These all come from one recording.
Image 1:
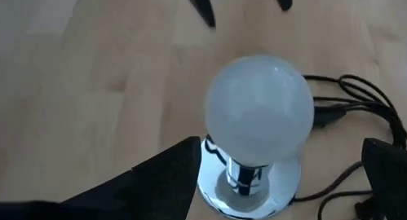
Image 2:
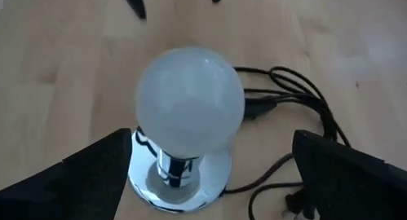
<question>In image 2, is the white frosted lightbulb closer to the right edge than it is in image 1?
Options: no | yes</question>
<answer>no</answer>
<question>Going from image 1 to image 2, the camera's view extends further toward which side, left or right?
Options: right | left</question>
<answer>right</answer>
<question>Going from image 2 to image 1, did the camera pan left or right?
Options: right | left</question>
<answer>left</answer>
